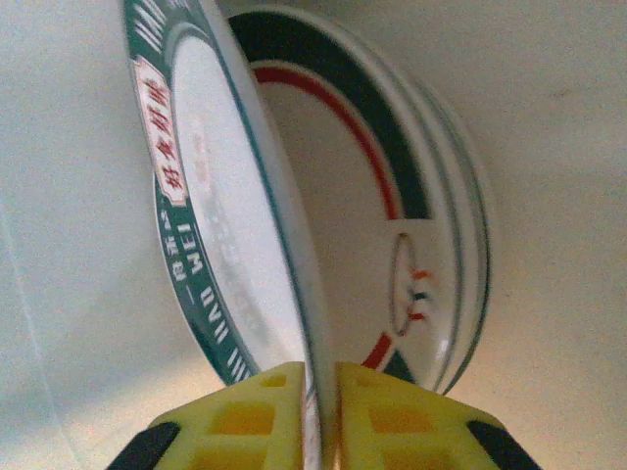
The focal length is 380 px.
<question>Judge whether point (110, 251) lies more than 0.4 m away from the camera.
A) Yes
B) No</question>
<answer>B</answer>
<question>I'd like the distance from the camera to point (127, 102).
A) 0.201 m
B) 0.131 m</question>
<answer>A</answer>
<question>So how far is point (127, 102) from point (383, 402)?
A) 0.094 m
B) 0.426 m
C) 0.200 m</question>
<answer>C</answer>
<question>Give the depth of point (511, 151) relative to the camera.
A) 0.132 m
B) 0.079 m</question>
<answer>A</answer>
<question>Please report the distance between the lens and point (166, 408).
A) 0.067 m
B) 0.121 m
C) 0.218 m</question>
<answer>C</answer>
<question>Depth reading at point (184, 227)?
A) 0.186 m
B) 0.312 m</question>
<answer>A</answer>
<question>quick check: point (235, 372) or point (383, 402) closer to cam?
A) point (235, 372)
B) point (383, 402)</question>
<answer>B</answer>
